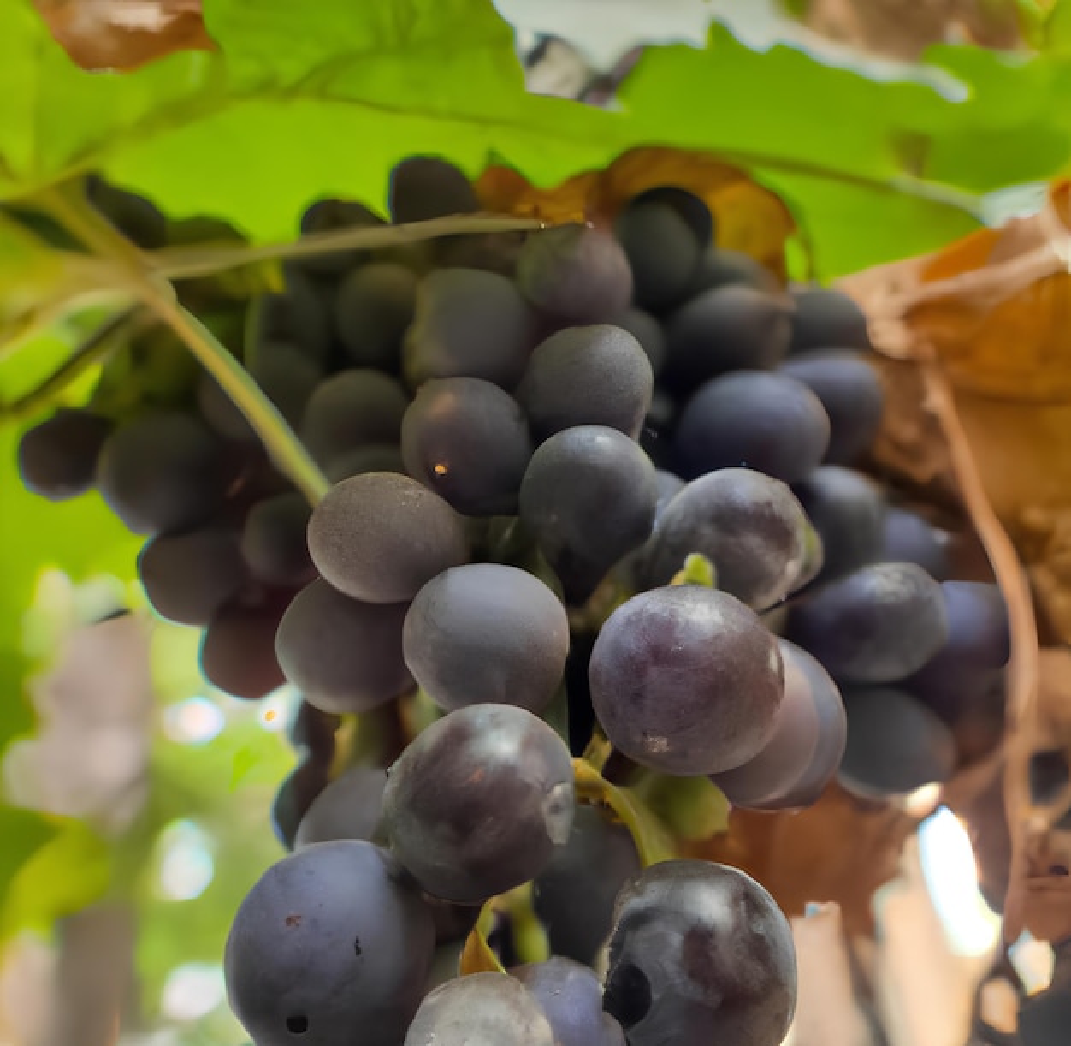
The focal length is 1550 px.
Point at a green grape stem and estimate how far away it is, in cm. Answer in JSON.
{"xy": [194, 339], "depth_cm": 19.0}
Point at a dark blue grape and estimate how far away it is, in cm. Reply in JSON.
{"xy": [479, 802], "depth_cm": 13.3}
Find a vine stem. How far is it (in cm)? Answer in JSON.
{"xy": [331, 242], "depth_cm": 19.7}
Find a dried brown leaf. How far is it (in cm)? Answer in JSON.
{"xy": [650, 170], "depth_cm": 20.9}
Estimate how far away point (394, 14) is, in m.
0.20
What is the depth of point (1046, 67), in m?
0.21
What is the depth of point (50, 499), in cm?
20.4
